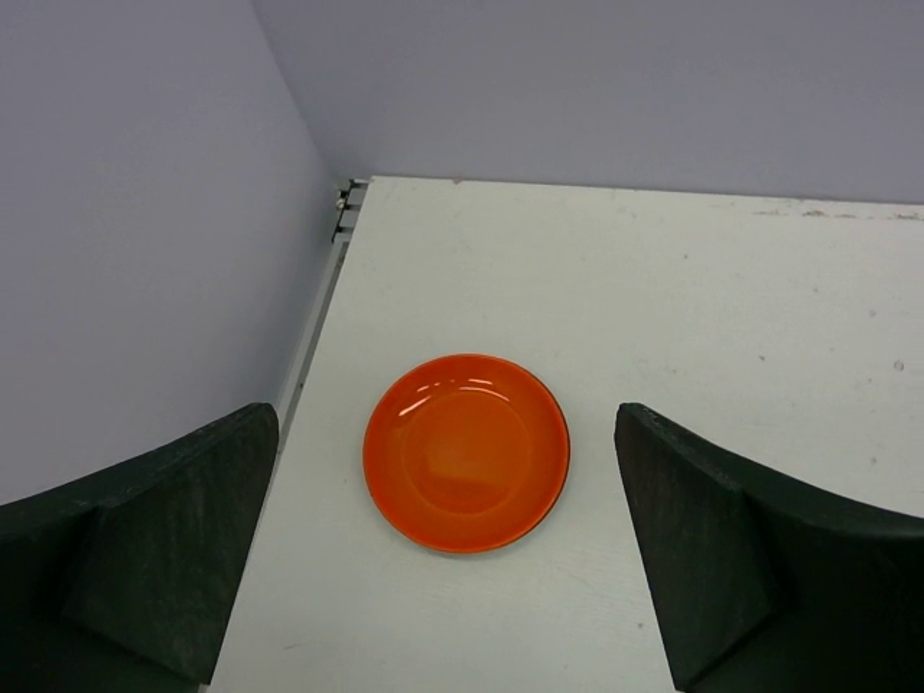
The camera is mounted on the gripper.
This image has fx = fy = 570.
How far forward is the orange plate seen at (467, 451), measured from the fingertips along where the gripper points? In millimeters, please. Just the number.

131

